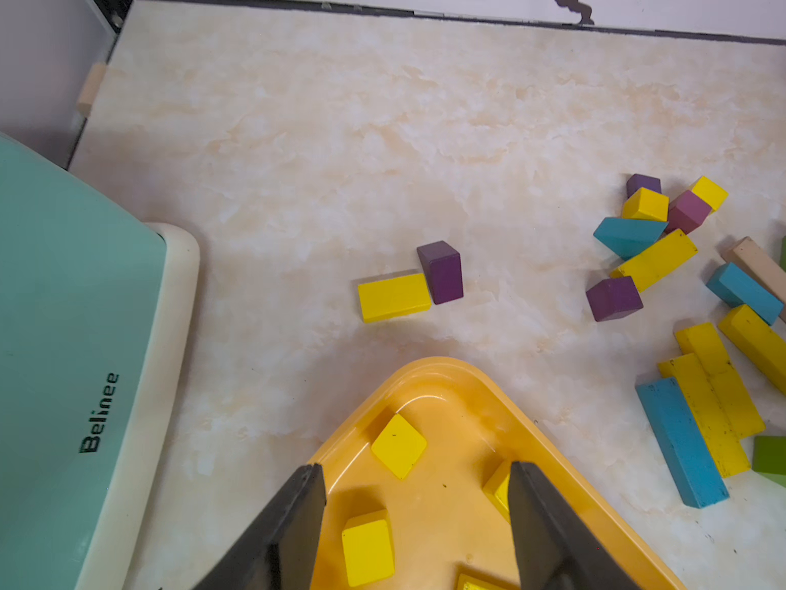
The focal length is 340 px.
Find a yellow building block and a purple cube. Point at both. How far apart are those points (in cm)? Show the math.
Yellow building block: at (390, 297), depth ≈ 29.6 cm
Purple cube: at (437, 255), depth ≈ 30.2 cm
Offset in the image plane ≈ 5.4 cm
Depth offset = 30.2 − 29.6 = 0.6 cm
Distance = √(offset in the image plane² + depth offset²) = √(5.4² + 0.6²) = 5.4 cm
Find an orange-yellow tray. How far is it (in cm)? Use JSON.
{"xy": [451, 532], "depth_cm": 25.0}
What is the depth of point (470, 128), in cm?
39.0
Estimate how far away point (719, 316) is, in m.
0.337
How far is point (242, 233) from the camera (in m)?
0.320
